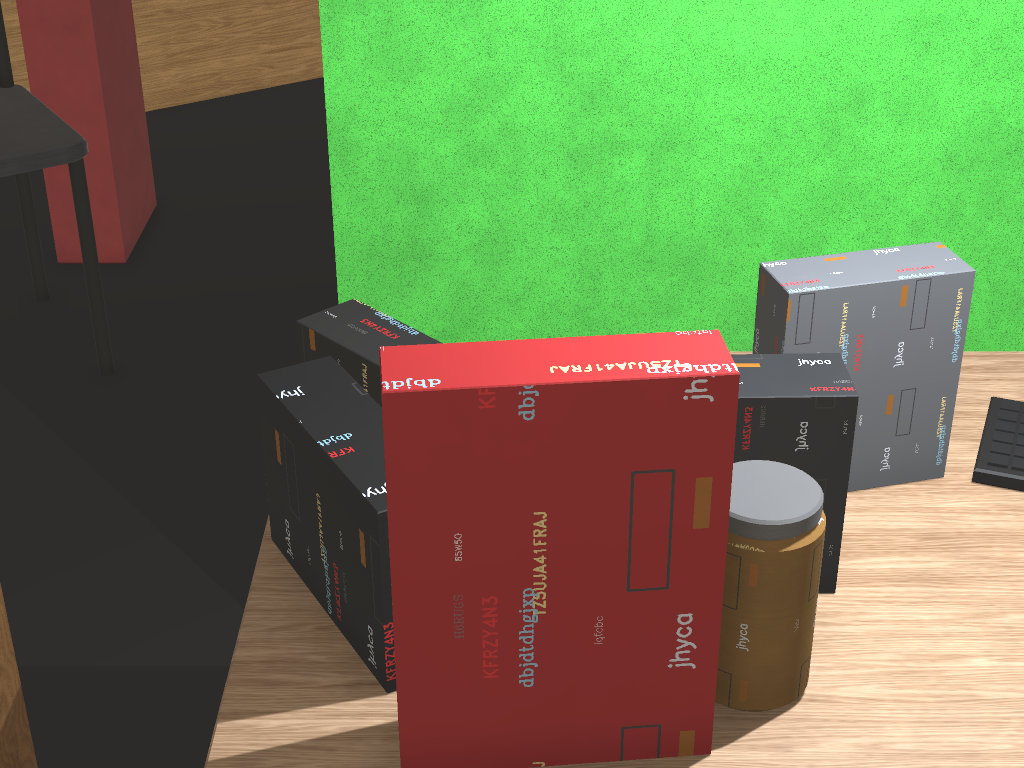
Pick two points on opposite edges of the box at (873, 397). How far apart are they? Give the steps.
Actual size ≈ 19.7 cm
Endpoints: (856, 251), (884, 485)
Size in pixels = sqrt((884 - 856)^2 + (485 - 251)^2) = 236 px
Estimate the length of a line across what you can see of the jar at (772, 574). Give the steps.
Actual size ≈ 16.4 cm
Endpoints: (762, 710), (781, 463)
Size in pixels = sqrt((781 - 762)^2 + (710 - 463)^2) = 248 px
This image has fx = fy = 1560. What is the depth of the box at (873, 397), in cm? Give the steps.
Depth = focal length * actual size / size in pixels = 1560 * 19.7 / 236 = 130.2 cm
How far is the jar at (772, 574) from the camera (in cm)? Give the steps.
Depth = focal length * actual size / size in pixels = 1560 * 16.4 / 248 = 103.2 cm
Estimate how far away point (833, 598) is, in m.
1.141
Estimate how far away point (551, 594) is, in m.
0.922
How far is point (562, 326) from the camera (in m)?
1.809
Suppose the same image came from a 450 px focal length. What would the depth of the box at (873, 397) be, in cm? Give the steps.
Depth = focal length * actual size / size in pixels = 450 * 19.7 / 236 = 37.6 cm
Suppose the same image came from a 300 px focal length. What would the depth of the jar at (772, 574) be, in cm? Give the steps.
Depth = focal length * actual size / size in pixels = 300 * 16.4 / 248 = 19.8 cm
